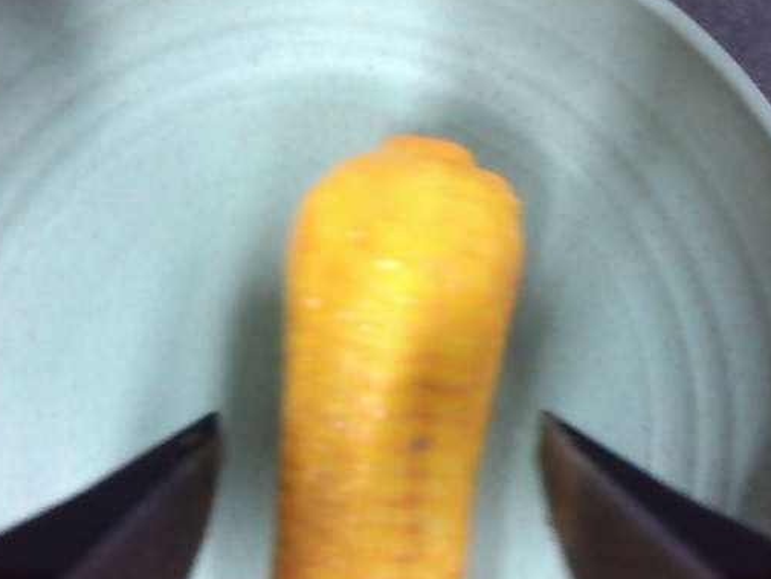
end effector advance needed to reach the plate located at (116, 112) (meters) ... 0.029
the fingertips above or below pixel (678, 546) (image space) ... above
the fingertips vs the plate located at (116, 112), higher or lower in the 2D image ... lower
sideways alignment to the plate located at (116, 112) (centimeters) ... left by 5.3
